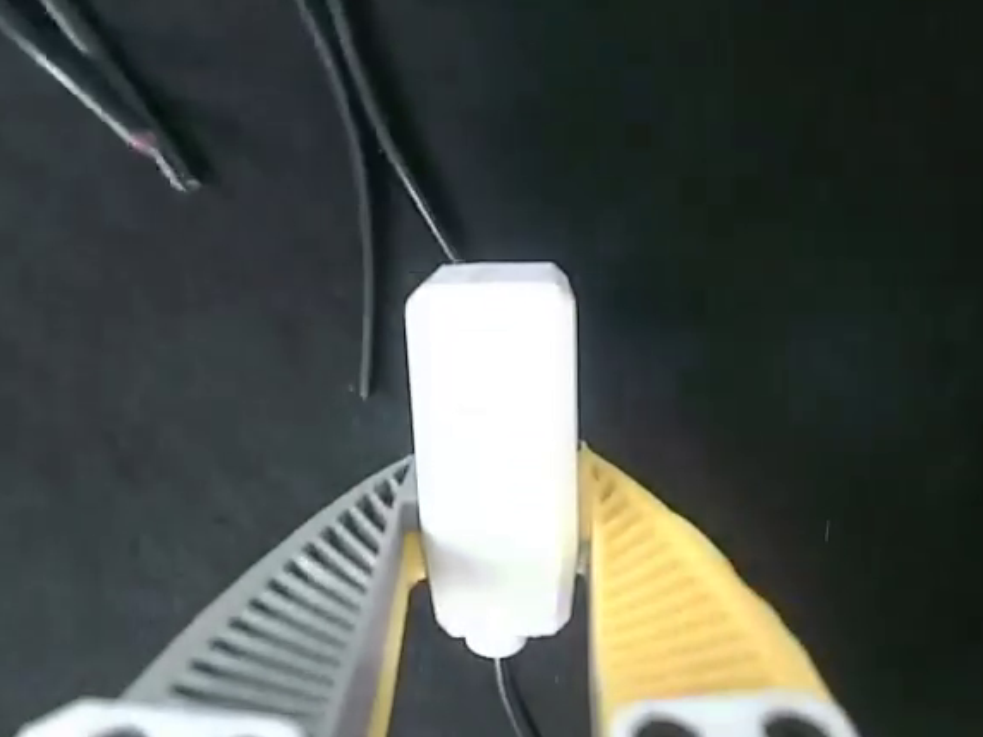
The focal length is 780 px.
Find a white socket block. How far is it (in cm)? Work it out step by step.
Position in the image: (488, 325)
Edges: (416, 463), (575, 455)
Span in the image = √((575 − 416)² + (463 − 455)²) = 159 px
Physical span ≈ 2.2 cm
Distance from the camera = focal length × physical span ÷ span in the image = 780 × 2.2 ÷ 159 = 10.8 cm
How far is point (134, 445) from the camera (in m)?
0.171
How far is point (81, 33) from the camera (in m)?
0.145
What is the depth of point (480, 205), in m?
0.151
